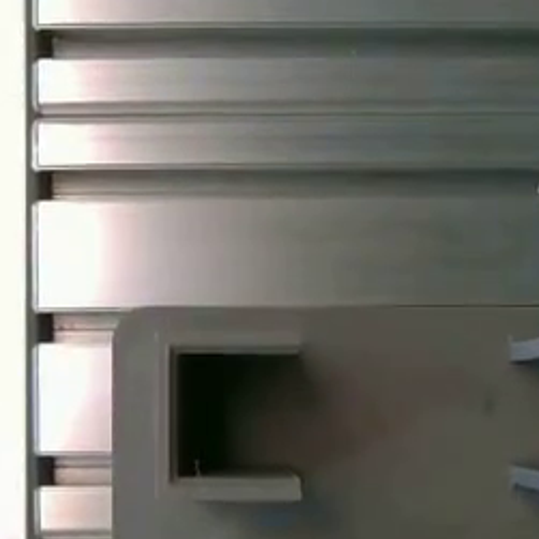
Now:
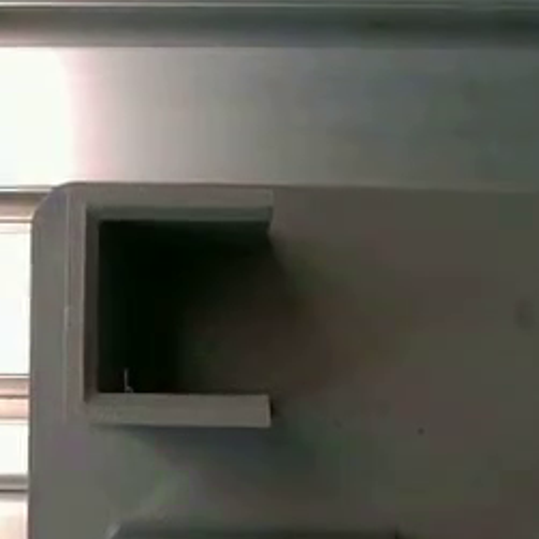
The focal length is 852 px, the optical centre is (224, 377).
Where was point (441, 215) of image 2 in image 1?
[424, 328]
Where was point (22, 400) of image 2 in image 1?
[98, 470]
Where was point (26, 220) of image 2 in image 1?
[105, 332]
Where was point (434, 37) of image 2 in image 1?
[417, 188]
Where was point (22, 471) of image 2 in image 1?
[103, 526]
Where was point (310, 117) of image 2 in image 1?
[323, 251]
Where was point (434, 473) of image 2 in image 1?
[422, 524]
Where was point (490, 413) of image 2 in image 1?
[464, 478]
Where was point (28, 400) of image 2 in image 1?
[110, 474]
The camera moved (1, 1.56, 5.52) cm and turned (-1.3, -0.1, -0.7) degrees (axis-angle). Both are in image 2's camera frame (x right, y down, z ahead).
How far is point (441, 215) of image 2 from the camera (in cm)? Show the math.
In image 1: (424, 328)
Lens distortion: small
With the camera's turn undone = (424, 328) rotated by (1.3, 0.1, 0.7) degrees = (427, 311)
Parallax in y = 311 − 215 = 96 px
Pixels from centre = 311 − 377 = -66 px
Depth = (focal length × move down − pixels from centre × move ahead) ÷ parallax = (852 × 1.56 − (-66) × 5.52) ÷ 96 = (1329.12 − (-364.32)) ÷ 96 = 1693.44 ÷ 96 = 17.6 cm
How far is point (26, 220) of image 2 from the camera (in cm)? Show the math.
In image 1: (105, 332)
Lens distortion: small
With the camera's turn undone = (105, 332) rotated by (1.3, 0.1, 0.7) degrees = (107, 311)
Parallax in y = 311 − 220 = 91 px
Pixels from centre = 311 − 377 = -66 px
Depth = (focal length × move down − pixels from centre × move ahead) ÷ parallax = (852 × 1.56 − (-66) × 5.52) ÷ 91 = (1329.12 − (-364.32)) ÷ 91 = 1693.44 ÷ 91 = 18.6 cm
